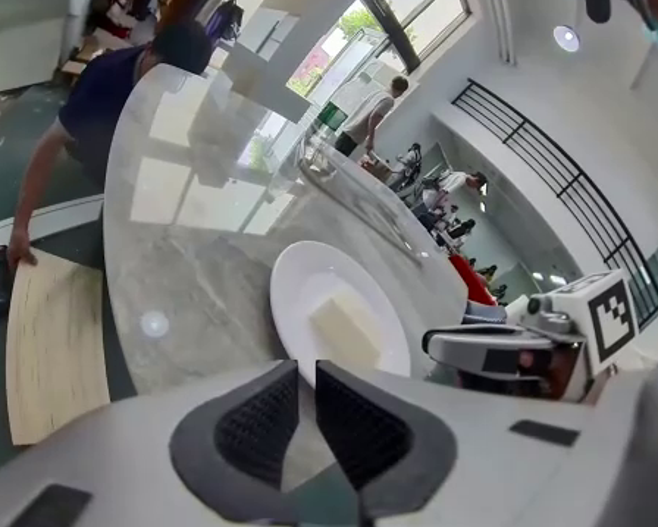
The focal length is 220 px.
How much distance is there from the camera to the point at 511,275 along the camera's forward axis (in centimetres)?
489.0

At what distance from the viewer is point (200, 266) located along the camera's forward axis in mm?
123

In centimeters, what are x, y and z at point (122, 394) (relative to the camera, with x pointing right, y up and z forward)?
(-8.0, -5.5, 6.0)

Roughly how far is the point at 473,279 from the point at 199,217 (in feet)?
6.055

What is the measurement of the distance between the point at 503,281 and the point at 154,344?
6739 millimetres

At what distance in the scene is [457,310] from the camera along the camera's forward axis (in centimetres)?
52.9

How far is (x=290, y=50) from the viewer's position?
1.207m

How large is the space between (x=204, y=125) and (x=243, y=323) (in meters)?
0.264

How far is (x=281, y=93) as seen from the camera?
1480 millimetres

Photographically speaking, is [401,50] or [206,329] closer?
[206,329]

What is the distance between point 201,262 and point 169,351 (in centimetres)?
5.9

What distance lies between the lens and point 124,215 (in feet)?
0.326

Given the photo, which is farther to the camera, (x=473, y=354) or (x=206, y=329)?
(x=473, y=354)

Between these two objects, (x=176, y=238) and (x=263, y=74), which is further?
(x=263, y=74)

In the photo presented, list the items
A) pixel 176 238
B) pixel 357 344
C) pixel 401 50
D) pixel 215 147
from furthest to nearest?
pixel 401 50 > pixel 215 147 > pixel 357 344 > pixel 176 238

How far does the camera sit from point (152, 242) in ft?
0.347

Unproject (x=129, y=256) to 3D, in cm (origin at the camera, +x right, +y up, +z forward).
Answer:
(-10.6, 0.2, 9.2)

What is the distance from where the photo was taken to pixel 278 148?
1.140ft

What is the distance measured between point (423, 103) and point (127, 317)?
543.2 centimetres

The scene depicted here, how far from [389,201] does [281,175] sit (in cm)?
59.0

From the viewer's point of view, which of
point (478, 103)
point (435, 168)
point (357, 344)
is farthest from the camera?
point (435, 168)

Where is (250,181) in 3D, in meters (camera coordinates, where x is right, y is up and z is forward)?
(-0.085, 0.090, 0.222)

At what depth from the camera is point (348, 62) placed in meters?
3.059
